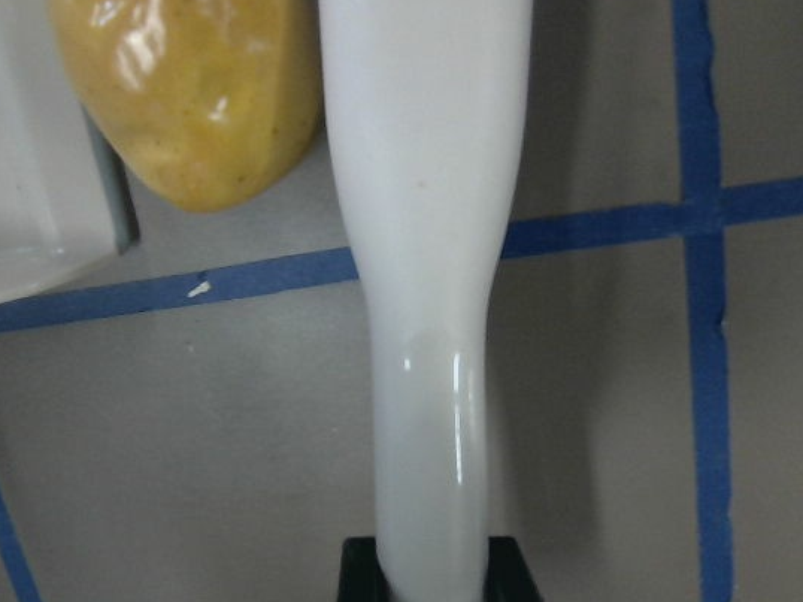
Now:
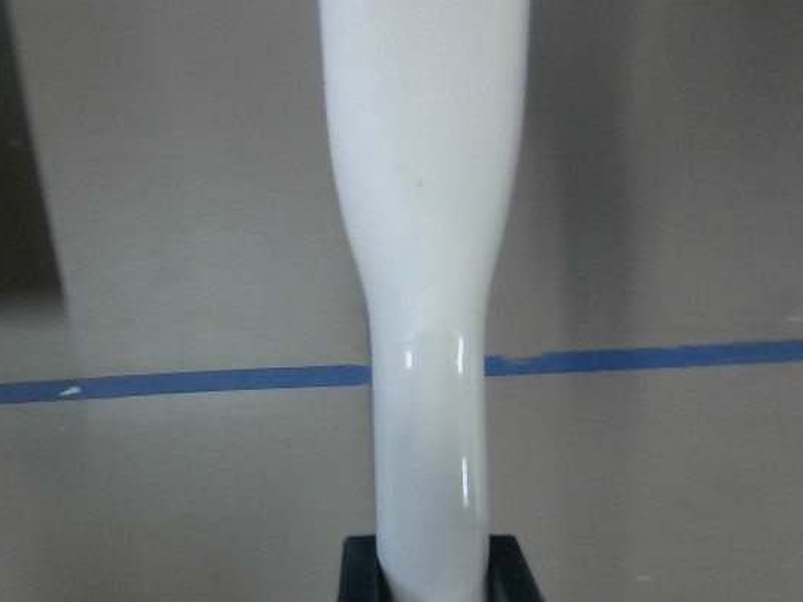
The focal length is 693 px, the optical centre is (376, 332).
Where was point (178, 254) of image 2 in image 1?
hidden
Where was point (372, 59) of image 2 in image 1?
moved
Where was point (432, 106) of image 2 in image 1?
moved
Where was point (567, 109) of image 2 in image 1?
out of view
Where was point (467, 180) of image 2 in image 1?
moved
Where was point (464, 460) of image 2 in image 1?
moved
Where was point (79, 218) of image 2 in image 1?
hidden
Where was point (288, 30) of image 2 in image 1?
out of view
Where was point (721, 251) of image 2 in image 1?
out of view
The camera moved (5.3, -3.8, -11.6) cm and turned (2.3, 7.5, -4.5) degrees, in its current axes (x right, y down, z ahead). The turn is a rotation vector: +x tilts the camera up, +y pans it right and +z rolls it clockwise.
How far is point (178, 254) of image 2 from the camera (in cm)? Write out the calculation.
Same point in image 1: hidden, so can't triangulate
Estimated depth ≈ 29.7 cm
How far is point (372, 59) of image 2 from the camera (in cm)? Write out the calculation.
Same point in image 1: it moved, so can't triangulate
Estimated depth ≈ 12.9 cm
